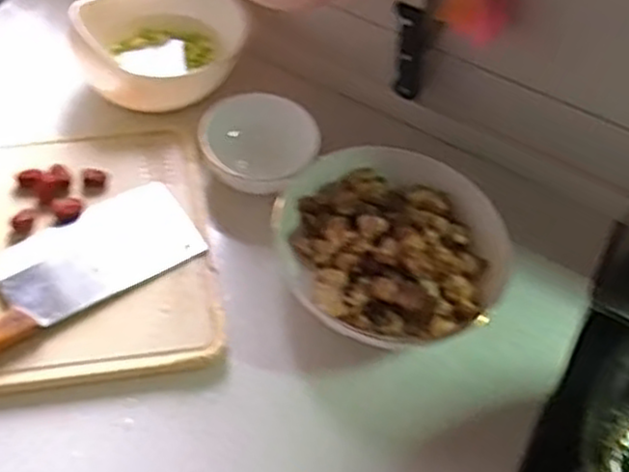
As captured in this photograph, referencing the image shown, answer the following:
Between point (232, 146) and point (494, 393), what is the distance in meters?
0.36

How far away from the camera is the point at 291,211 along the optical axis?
767 millimetres

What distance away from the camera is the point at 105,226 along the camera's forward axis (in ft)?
2.42

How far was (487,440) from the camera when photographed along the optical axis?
70.5 cm

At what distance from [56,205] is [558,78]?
0.53 meters

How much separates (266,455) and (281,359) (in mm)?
91

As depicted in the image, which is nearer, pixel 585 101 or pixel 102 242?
pixel 102 242

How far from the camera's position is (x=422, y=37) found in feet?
2.71

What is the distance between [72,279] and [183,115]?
246 mm

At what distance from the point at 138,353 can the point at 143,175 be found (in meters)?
0.20

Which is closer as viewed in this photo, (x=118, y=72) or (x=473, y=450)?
(x=473, y=450)

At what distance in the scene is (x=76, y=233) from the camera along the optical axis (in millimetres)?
730

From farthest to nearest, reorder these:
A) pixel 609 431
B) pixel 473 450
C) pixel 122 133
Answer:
pixel 122 133, pixel 473 450, pixel 609 431

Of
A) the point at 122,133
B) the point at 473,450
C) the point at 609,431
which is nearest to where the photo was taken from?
the point at 609,431

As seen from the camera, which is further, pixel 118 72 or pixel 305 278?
pixel 118 72

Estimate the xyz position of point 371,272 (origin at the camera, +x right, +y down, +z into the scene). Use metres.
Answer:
(0.052, 0.034, 0.738)

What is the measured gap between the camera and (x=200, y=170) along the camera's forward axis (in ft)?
2.65

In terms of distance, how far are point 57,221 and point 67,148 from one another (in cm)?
9.5

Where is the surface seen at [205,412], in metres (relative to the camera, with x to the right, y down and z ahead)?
(-0.098, 0.156, 0.680)

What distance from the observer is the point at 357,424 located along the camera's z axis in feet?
2.29

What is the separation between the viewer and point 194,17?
889 mm

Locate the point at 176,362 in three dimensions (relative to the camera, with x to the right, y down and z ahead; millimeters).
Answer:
(-125, 114, 685)

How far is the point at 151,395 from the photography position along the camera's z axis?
2.217ft
